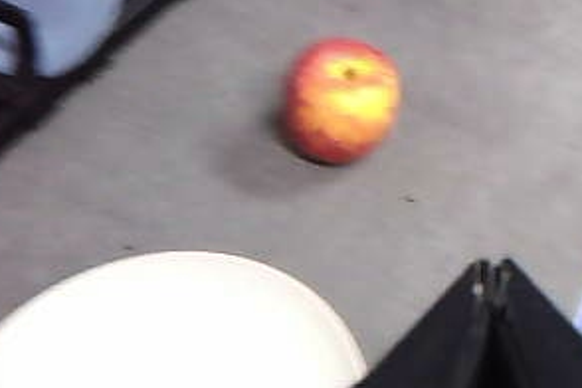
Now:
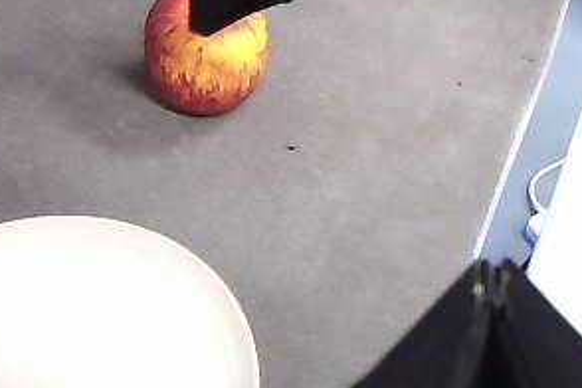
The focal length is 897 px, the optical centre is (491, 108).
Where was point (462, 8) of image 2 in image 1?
[579, 74]
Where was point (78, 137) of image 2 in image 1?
[217, 178]
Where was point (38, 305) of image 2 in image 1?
[172, 334]
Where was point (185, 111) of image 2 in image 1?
[315, 160]
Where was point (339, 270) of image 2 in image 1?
hidden
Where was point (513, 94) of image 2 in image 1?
out of view
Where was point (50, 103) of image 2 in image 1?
[195, 146]
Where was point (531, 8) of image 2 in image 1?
out of view
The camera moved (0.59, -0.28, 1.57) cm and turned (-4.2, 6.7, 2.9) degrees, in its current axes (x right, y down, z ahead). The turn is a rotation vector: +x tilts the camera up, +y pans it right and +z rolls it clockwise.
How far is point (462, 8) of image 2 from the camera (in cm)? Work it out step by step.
Match in image 1: (579, 74)
Lens distortion: small
Without the rotation = (579, 74) rotated by (4.2, -6.7, -2.9) degrees = (471, 6)
Shift in x = 471 - 462 = 9 px, too small to triangulate
Depth ≈ 66.2 cm
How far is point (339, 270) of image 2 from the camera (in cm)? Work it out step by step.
Match in image 1: hidden, so can't triangulate
Depth ≈ 50.8 cm
